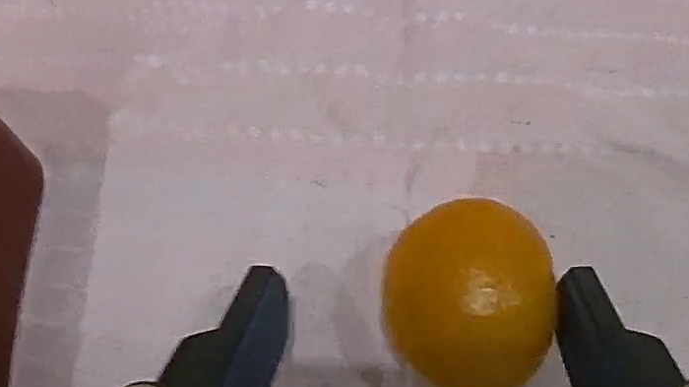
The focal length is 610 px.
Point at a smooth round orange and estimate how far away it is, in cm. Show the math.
Position in the image: (469, 275)
Endpoints: (382, 297), (555, 297)
Apparent size = 555 - 382 = 173 px
Actual size ≈ 3.3 cm
Distance from the camera = focal length · actual size / apparent size = 610 · 3.3 / 173 = 11.6 cm
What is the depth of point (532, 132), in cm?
15.9
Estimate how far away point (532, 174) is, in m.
0.153
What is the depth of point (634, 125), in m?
0.162
